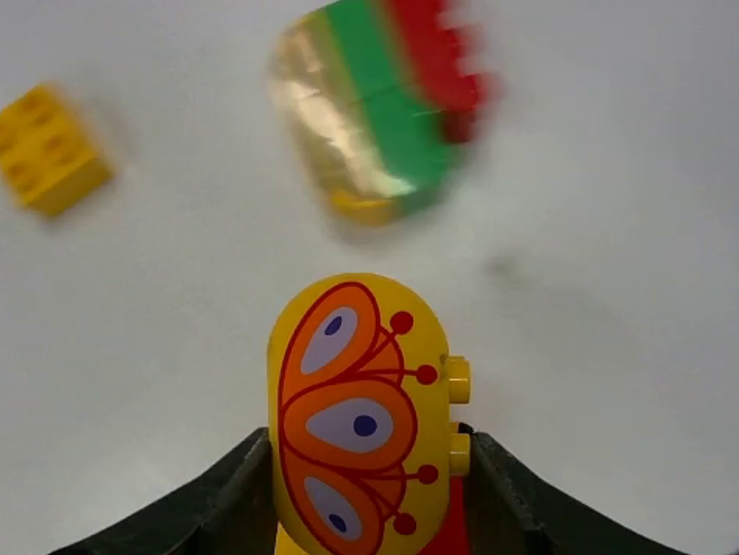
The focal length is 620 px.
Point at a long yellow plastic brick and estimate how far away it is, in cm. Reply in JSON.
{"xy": [44, 156], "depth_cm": 18.9}
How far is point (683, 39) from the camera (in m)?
0.20
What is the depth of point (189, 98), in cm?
20.6
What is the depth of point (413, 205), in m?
0.20
